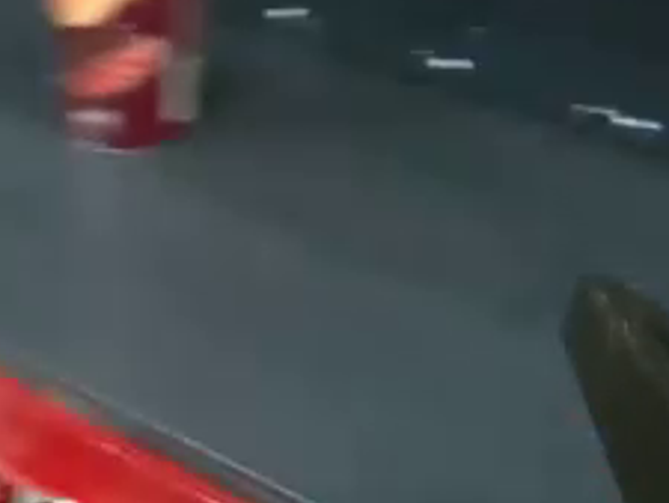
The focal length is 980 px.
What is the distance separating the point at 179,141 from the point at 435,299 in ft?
0.487

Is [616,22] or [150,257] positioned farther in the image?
[616,22]

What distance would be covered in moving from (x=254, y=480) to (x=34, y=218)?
166mm

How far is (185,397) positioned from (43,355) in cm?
5.9

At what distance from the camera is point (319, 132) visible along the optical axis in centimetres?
51.0

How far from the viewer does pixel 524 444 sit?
15.13 inches

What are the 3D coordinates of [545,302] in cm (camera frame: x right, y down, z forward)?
(8.6, 2.3, 44.7)

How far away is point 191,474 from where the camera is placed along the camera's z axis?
0.340m

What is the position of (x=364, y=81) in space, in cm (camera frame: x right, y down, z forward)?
(1.2, -8.9, 54.8)

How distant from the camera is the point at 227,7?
580 millimetres

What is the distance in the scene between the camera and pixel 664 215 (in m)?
0.504

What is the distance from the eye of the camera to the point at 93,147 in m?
0.474

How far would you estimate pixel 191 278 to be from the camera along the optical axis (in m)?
0.418

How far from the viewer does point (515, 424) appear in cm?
39.1

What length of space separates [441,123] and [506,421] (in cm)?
19.1

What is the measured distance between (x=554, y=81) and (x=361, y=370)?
0.220 metres

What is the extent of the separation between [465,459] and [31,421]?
16.1 centimetres

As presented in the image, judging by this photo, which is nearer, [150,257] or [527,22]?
[150,257]

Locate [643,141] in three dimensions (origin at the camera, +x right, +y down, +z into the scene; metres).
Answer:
(0.147, -0.052, 0.537)

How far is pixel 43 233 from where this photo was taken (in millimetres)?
423
